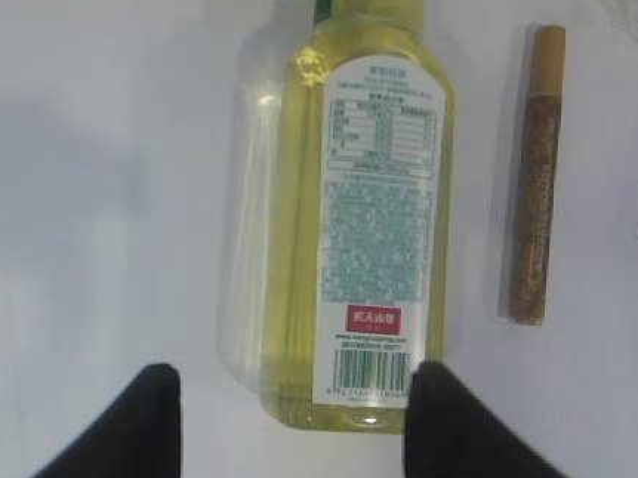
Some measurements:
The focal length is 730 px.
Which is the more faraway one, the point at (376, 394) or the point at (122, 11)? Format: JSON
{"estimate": "point at (122, 11)"}
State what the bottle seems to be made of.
It seems to be made of clear plastic.
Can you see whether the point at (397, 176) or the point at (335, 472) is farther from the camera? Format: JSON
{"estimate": "point at (335, 472)"}
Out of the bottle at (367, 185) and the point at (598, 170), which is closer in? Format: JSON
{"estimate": "bottle at (367, 185)"}
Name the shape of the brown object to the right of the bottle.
Long, thin stick
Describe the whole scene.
A bottle of yellow liquid with a white and green label lies on a pale surface, with its barcode toward the bottom of the photo. To its right is a slender brown item with a tan end. Two dark, blurry gripper fingers reach in from the bottom edge.
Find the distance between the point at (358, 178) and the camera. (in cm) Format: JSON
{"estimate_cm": 24.1}
